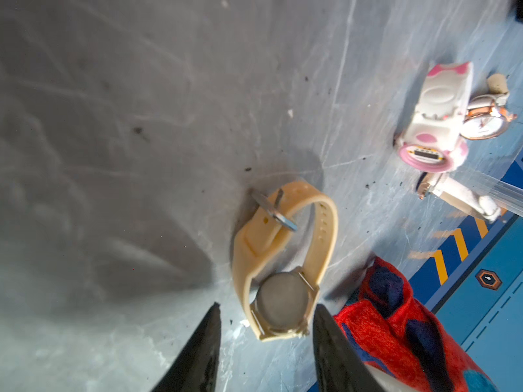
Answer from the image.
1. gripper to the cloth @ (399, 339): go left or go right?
Right
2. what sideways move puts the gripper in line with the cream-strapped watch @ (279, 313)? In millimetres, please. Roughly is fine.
Right 5 mm
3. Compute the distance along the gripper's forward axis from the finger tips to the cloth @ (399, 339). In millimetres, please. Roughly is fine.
About 48 mm
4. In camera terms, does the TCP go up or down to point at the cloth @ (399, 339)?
Down
